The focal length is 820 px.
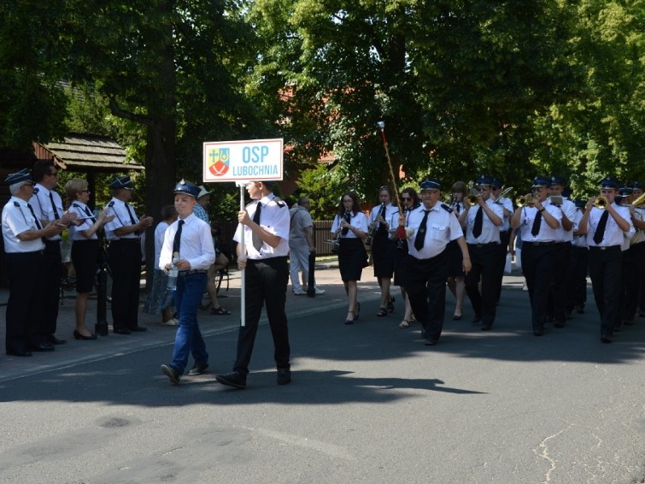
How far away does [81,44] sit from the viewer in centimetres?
1284

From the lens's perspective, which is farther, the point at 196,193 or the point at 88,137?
the point at 88,137

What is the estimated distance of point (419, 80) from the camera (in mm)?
23998

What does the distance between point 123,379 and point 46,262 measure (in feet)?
7.95

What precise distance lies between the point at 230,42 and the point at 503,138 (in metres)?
18.9

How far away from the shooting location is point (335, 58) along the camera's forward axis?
2604cm

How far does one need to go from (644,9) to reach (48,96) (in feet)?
121

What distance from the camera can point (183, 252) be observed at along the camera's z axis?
7840 mm

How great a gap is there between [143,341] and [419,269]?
3625mm

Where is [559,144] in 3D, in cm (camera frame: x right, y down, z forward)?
(1028, -420, 3585)

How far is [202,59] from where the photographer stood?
51.6ft

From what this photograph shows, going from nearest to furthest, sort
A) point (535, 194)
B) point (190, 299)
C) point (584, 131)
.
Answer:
point (190, 299) < point (535, 194) < point (584, 131)

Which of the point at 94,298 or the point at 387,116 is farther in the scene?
the point at 387,116

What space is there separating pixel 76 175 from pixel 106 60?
15.1 meters

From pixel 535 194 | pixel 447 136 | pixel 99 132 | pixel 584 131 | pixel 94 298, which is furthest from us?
pixel 584 131

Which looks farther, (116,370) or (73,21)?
(73,21)

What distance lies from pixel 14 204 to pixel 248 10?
18764 mm

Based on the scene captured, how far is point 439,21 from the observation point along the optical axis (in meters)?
23.6

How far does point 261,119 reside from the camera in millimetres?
16858

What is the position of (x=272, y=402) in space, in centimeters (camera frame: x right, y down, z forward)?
(-43, 138, 712)

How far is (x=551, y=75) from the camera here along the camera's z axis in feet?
76.0

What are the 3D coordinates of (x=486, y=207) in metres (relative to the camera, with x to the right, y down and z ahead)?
(2.22, -0.47, 11.17)

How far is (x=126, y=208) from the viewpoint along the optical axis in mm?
10853
